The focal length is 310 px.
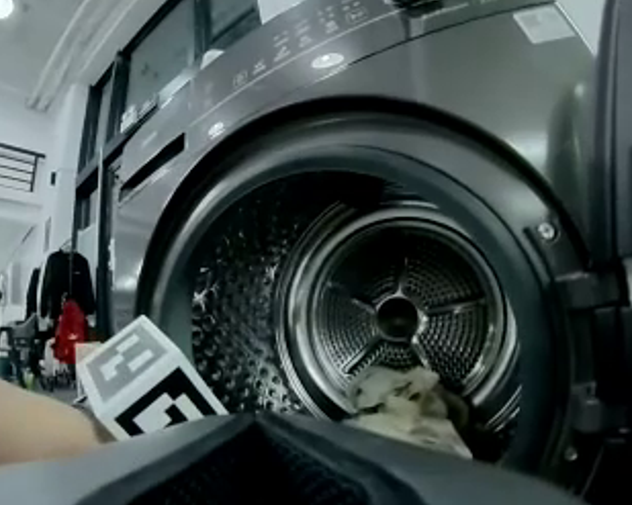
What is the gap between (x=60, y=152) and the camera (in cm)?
315.5

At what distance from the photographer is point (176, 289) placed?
0.360 metres

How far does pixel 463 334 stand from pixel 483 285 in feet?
0.353

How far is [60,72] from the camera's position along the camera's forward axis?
3.316 metres

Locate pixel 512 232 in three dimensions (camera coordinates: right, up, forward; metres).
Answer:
(0.133, 0.014, 0.198)

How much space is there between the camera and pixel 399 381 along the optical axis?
542 millimetres

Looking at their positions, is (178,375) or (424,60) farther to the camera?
(424,60)

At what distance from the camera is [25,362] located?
2.134m

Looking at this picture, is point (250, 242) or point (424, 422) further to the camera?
point (250, 242)

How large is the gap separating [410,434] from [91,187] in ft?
13.946

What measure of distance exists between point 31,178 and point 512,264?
18.296 ft

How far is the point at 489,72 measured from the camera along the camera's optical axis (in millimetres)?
202

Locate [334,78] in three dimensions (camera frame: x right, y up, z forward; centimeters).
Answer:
(2.0, 15.2, 25.4)

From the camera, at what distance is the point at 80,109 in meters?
3.444

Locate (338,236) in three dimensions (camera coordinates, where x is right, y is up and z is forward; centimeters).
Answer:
(5.4, 3.9, 74.6)

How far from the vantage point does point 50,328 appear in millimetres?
2213

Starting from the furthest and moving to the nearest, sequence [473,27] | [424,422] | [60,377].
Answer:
[60,377] → [424,422] → [473,27]

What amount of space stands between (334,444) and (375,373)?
21.37 inches

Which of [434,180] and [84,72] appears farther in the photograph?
[84,72]

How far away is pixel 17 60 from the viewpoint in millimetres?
2883

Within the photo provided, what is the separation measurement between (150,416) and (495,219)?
0.255 meters

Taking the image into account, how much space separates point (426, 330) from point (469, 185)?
501mm

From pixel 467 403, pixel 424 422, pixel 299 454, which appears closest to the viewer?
pixel 299 454
